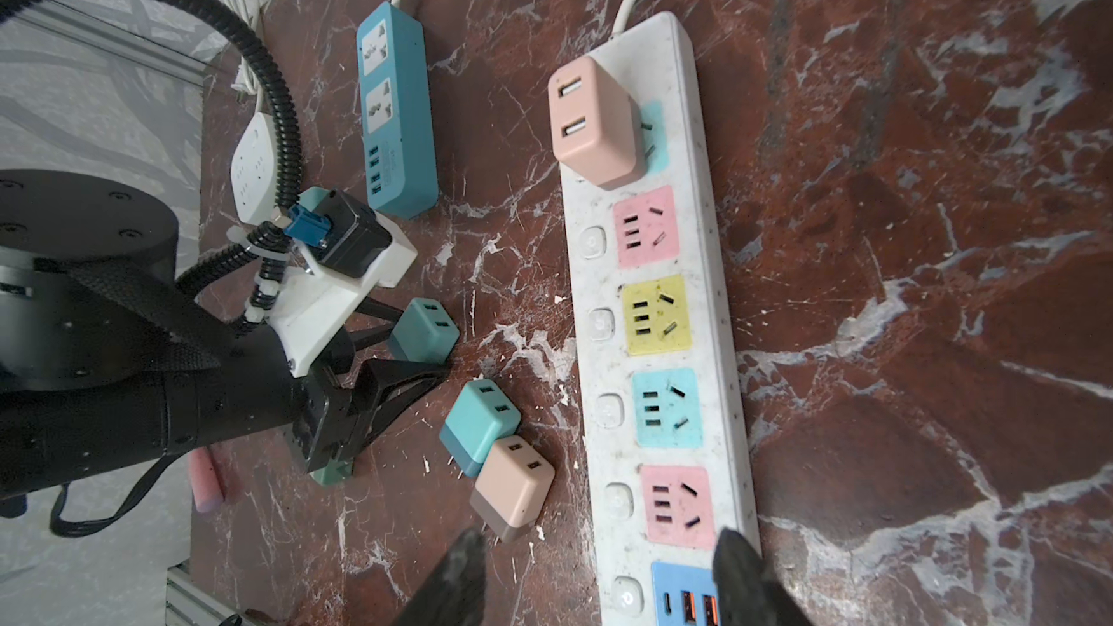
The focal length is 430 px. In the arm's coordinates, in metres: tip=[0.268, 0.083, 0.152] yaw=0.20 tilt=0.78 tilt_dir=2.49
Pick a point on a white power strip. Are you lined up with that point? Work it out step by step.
White power strip: at (594, 367)
Going straight down, the gripper lands at: (732, 445)
Error right in the picture ~ -0.070 m
Error up in the picture ~ 0.031 m
Picture right, in the arm's axes = (cos(yaw), sin(yaw)) = (cos(0.20), sin(0.20)) = (0.980, 0.199)
Picture up, in the arm's axes = (-sin(yaw), cos(yaw)) = (-0.199, 0.980)
Move = error right * picture right + error up * picture up = -0.070 * (0.980, 0.199) + 0.031 * (-0.199, 0.980) = (-0.075, 0.016) m
Target = tip + move = (0.268, 0.083) + (-0.075, 0.016) = (0.193, 0.099) m
Length of the move = sqrt((-0.075)**2 + 0.016**2) = 0.077 m
Lined up (within 0.02 m)? 0.077 >= 0.02, so no
